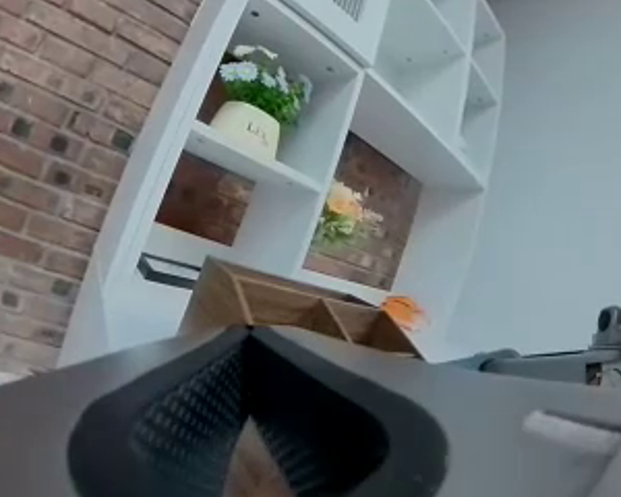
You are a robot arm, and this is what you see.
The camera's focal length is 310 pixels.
Would the spot at pixel [390, 32] be more than 50 cm from the camera in this shot? Yes or no? yes
How far off is the box seen at [290, 307] from the spot at pixel [450, 162]? 81.6 cm
Figure out whether the box seen at [290, 307] or the spot at pixel [284, 247] is nearer the camera. the box seen at [290, 307]
Work out which of the spot at pixel [179, 15] and the spot at pixel [381, 162] is closer to the camera. the spot at pixel [179, 15]
Does the spot at pixel [450, 249] appear closer to the camera than the spot at pixel [450, 162] in this picture? Yes or no? no
Let me know whether the spot at pixel [104, 342] is farther from the camera than 10 cm. Yes or no? yes
